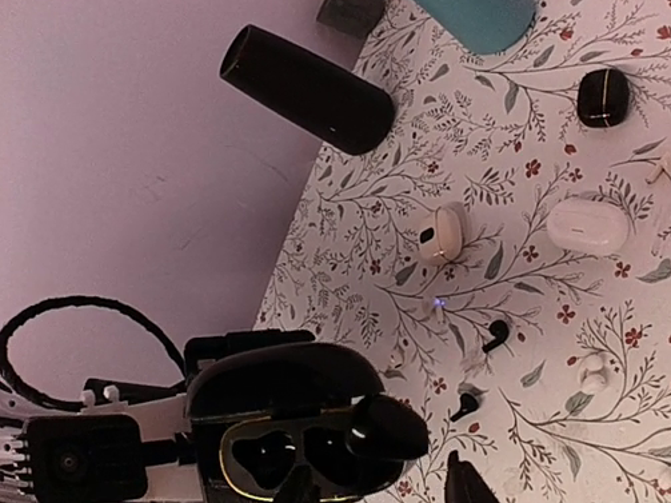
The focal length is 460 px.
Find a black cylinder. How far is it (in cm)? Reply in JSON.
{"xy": [334, 104], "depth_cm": 52.1}
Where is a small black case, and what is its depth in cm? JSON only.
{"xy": [603, 91], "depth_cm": 31.7}
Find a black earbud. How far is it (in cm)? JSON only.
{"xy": [499, 331], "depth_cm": 35.3}
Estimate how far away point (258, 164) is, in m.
0.716
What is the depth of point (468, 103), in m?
0.471
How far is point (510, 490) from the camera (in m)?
0.305
